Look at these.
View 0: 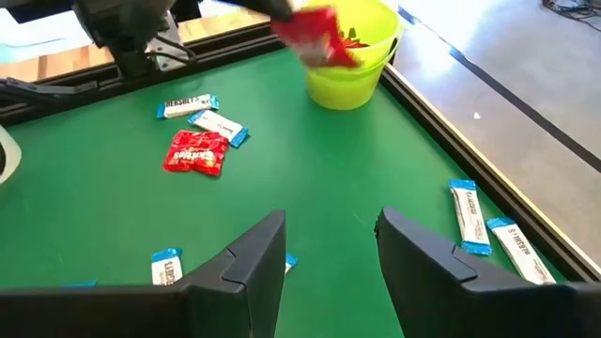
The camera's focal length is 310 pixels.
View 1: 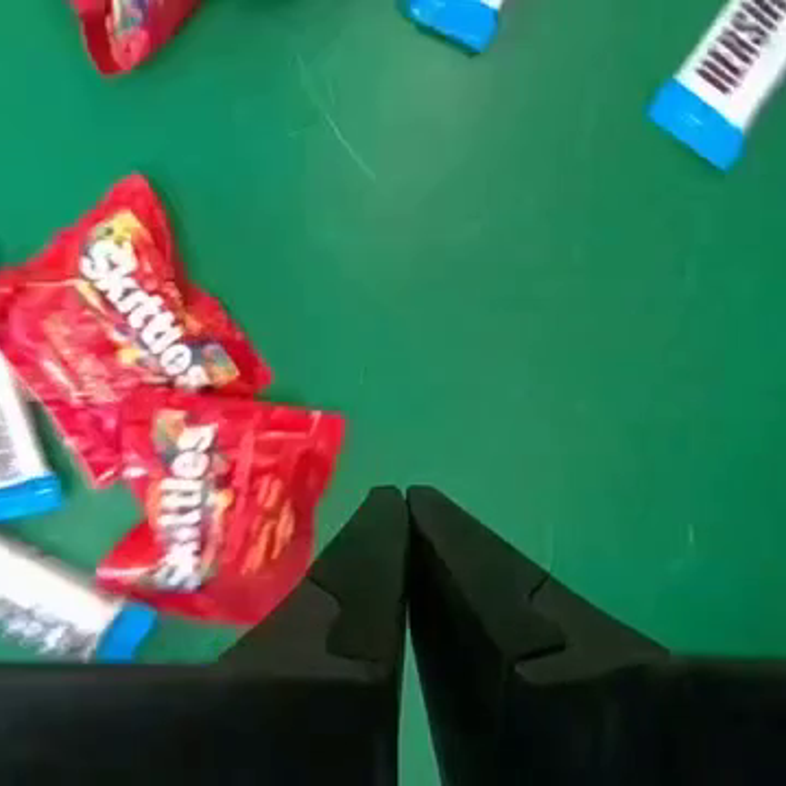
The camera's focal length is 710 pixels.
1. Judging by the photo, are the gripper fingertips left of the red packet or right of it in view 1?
right
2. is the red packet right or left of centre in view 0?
left
